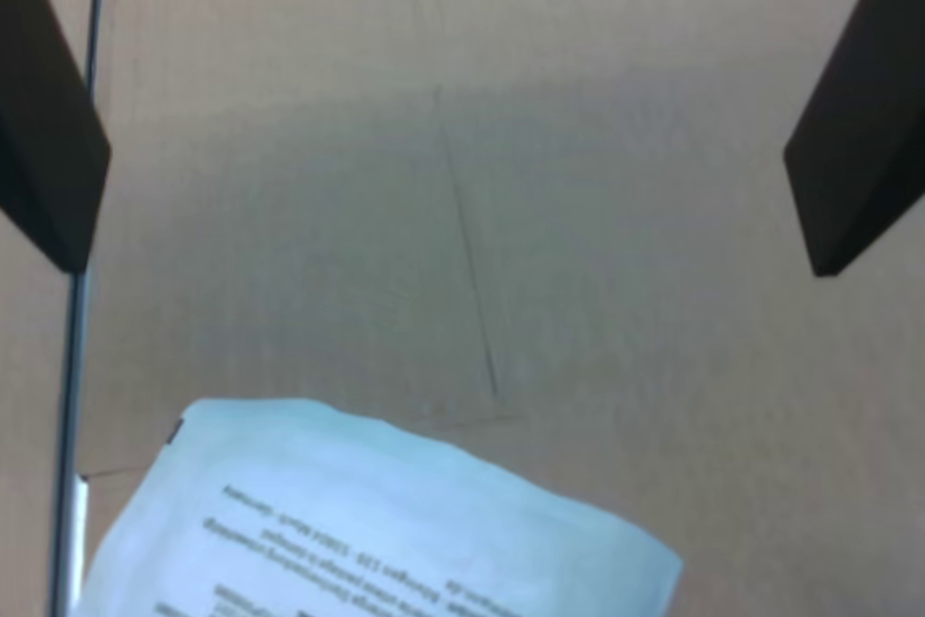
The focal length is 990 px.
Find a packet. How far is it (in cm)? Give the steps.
Position in the image: (377, 538)
Edges: (111, 525), (635, 525)
Size in pixels = 635 - 111 = 524 px
Real size ≈ 6.9 cm
Depth = focal length × real size / size in pixels = 990 × 6.9 / 524 = 13.0 cm
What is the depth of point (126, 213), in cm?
20.2
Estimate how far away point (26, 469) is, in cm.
16.9
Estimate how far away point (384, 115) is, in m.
0.216
